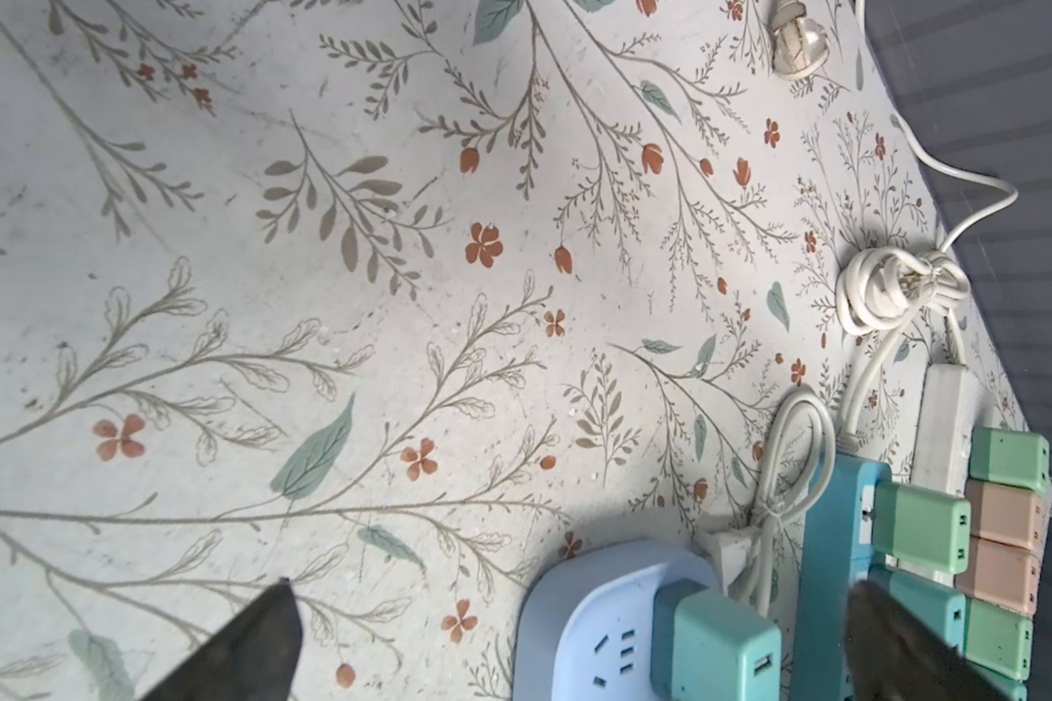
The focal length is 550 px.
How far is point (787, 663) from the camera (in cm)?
34.8
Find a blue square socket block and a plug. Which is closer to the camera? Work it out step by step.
Blue square socket block: pixel (838, 523), depth ≈ 34.7 cm
Plug: pixel (713, 642), depth ≈ 20.5 cm
Compare the depths: 20.5 < 34.7
Closer to the camera: plug
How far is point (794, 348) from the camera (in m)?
0.35
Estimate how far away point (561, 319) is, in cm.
24.1
